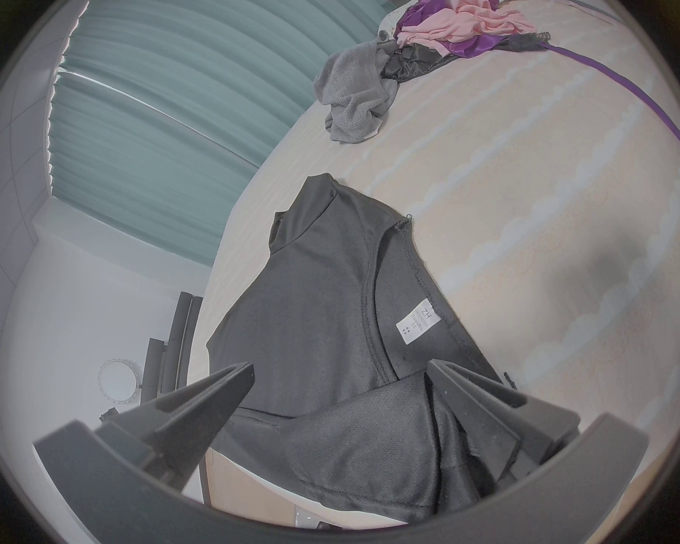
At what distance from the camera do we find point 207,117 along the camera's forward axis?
3.308ft

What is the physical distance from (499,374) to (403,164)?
21.9 centimetres

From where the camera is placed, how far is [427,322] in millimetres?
125

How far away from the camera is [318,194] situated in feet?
0.878

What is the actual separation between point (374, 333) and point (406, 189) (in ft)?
0.481

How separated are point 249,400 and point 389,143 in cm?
43.3

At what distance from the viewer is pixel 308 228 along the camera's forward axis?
0.906 ft

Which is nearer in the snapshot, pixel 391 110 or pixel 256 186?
pixel 391 110

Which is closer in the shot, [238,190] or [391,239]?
[391,239]

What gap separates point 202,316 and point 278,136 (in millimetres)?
1373

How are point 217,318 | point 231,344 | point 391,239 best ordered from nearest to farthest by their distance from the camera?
point 391,239, point 231,344, point 217,318

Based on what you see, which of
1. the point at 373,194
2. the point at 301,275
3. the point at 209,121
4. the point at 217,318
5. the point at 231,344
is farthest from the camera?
the point at 209,121

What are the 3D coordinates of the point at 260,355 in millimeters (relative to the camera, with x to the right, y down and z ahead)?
(-121, 127, 265)

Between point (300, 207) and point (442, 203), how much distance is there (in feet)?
0.709

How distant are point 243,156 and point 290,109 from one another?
0.553 m

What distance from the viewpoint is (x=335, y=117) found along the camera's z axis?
266 millimetres

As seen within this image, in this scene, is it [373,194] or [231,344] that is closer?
[373,194]

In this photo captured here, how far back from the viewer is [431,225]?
152mm

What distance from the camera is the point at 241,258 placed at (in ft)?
1.754

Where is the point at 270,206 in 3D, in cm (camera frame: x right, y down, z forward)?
(-19.3, -18.4, 49.9)

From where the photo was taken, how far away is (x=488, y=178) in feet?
0.407

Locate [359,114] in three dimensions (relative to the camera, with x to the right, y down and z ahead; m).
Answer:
(0.030, -0.235, 0.234)

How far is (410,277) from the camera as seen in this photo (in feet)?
0.474
